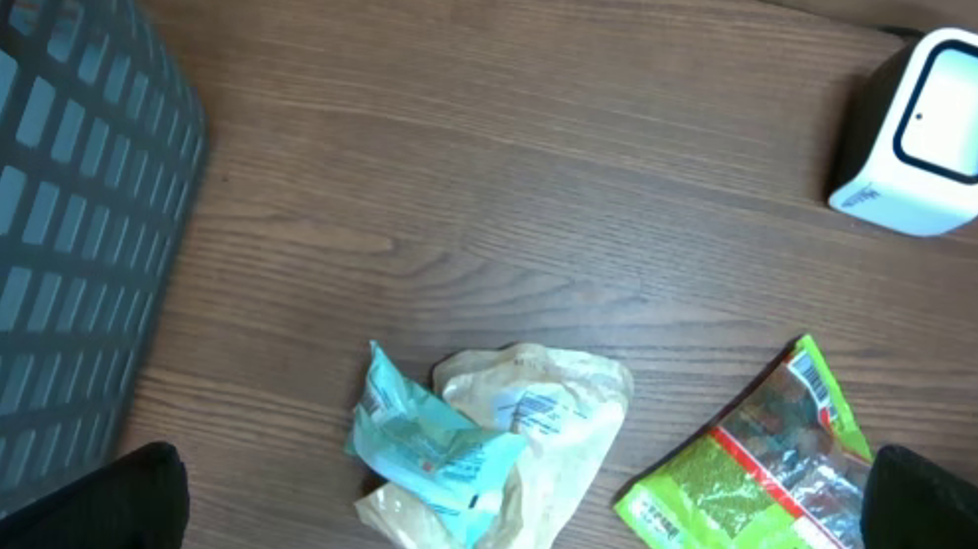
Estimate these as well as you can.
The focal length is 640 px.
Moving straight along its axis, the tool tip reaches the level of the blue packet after 210 millimeters.
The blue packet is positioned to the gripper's left.
